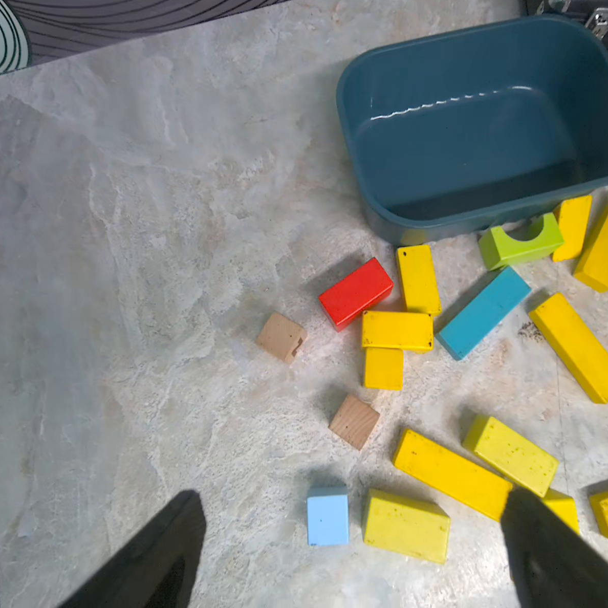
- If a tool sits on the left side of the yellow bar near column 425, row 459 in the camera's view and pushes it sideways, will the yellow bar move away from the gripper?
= yes
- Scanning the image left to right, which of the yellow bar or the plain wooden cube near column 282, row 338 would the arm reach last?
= the yellow bar
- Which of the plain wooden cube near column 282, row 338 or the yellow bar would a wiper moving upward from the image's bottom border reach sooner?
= the yellow bar
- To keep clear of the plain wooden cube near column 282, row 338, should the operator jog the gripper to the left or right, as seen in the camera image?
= right
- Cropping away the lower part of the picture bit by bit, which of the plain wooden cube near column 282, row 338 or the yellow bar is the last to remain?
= the plain wooden cube
